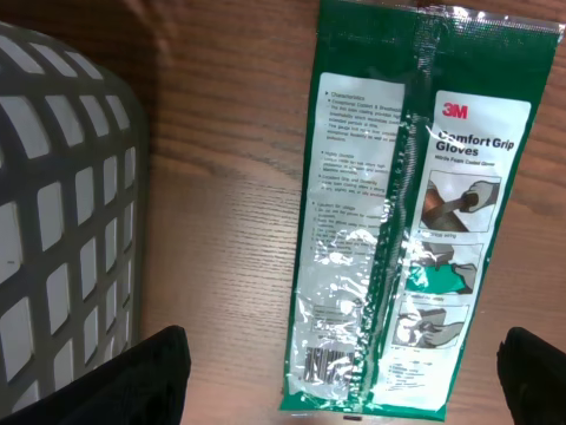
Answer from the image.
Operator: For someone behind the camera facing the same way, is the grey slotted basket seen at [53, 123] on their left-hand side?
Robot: yes
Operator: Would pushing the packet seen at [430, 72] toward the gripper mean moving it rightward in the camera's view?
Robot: no
